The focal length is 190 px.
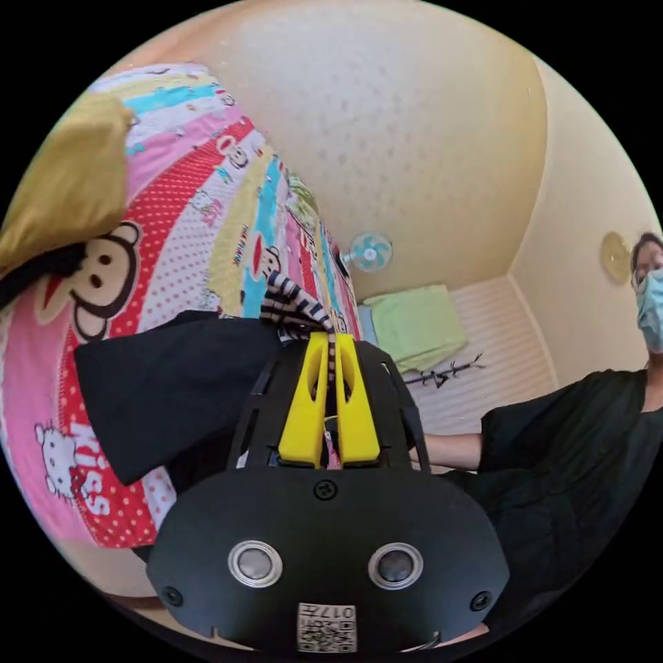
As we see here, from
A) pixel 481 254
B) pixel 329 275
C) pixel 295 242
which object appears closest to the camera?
pixel 295 242

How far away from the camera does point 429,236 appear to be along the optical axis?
1851 mm

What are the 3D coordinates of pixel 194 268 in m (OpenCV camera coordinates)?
(-0.305, -0.152, 0.345)

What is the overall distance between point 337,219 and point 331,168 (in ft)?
1.621

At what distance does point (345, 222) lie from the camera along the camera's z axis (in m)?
1.640

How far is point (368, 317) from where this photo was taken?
105.56 inches

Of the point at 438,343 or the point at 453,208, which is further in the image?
the point at 438,343

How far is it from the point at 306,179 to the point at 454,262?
210.4 centimetres

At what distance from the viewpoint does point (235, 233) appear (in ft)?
1.649

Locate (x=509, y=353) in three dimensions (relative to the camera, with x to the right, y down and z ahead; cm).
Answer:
(261.4, 23.3, 221.5)

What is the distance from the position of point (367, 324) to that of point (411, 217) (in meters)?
1.460

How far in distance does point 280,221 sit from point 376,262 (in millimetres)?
1085

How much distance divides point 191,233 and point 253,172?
624 millimetres

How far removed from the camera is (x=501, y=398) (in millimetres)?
2096

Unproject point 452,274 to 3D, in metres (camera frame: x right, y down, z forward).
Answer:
(1.734, -0.934, 2.470)

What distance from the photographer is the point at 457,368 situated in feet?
8.016

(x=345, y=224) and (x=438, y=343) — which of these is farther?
(x=438, y=343)

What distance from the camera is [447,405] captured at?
2380mm

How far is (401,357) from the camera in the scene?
245.7 cm

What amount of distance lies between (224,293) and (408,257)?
2.229 meters

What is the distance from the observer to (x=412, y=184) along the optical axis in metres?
1.298

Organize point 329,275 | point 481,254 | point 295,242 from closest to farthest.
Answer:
1. point 295,242
2. point 329,275
3. point 481,254

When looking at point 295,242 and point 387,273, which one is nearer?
point 295,242
